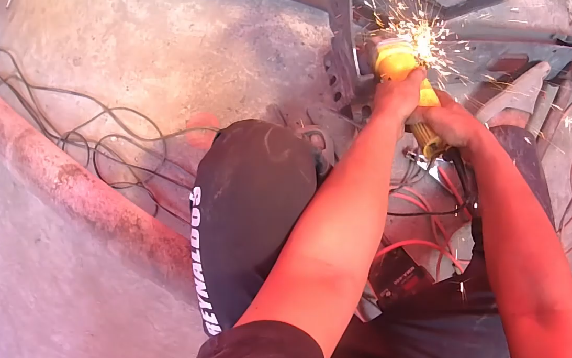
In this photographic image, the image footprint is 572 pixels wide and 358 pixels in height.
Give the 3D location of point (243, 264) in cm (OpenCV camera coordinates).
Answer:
(-4.1, 7.8, 29.0)

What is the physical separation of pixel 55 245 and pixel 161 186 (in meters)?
0.462

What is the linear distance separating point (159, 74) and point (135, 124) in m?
0.135

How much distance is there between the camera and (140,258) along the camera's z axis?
53.7 cm

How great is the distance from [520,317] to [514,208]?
0.379ft

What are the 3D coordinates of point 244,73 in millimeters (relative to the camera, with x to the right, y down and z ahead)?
(-103, -249, 726)

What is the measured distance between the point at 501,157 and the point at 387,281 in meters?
0.457

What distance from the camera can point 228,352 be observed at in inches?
7.47

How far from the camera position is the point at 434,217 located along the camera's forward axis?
2.466 feet

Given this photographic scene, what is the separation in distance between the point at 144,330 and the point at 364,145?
86.0 centimetres

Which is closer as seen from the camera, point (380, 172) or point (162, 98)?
point (380, 172)

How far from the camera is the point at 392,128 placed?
1.291 ft

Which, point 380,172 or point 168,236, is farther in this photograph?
point 168,236

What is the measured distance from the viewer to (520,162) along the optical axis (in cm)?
58.3

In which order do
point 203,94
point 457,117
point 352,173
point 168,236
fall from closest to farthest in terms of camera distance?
1. point 352,173
2. point 457,117
3. point 168,236
4. point 203,94

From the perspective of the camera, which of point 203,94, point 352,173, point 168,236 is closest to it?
point 352,173

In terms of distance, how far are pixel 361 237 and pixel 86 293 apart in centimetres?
93.5

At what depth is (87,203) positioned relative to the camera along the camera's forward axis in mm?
534

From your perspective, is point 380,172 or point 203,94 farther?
point 203,94

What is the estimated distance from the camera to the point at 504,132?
0.626 metres

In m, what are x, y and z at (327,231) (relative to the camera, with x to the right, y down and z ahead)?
(0.037, 0.047, 0.284)

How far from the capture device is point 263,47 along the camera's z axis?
2.353 feet

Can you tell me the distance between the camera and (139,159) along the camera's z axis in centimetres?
76.0
